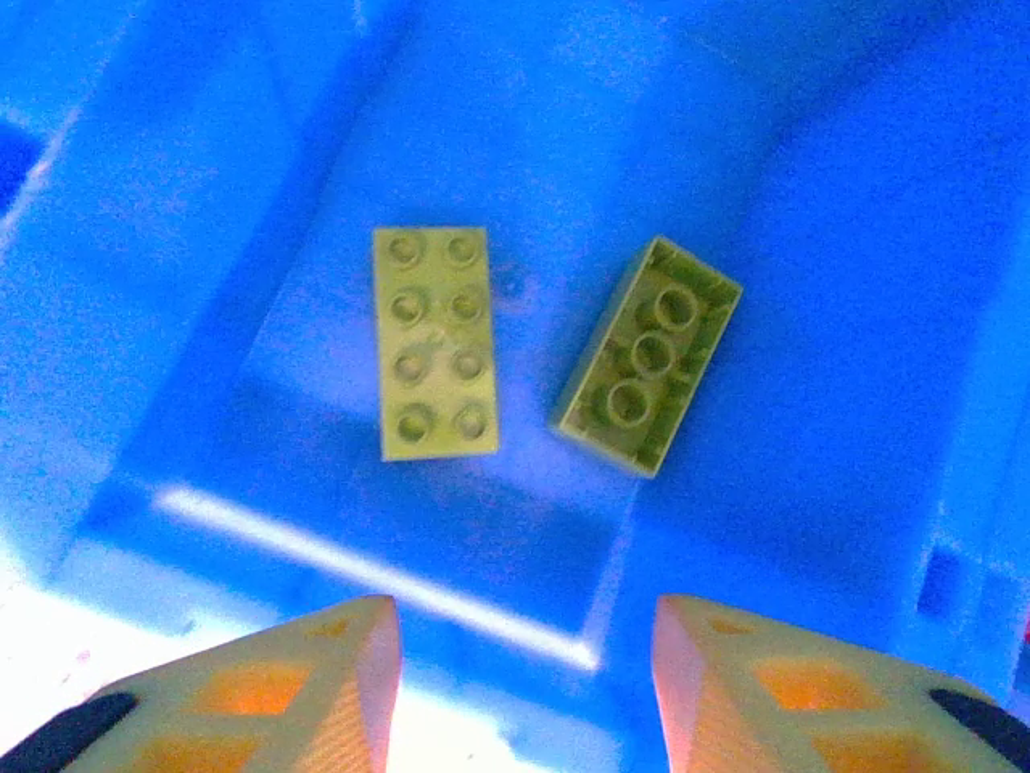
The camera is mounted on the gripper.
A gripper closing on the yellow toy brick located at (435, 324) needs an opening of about 3.1 centimeters.
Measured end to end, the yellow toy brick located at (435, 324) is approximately 6.5 centimeters.
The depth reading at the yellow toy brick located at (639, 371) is 18.4 centimeters.
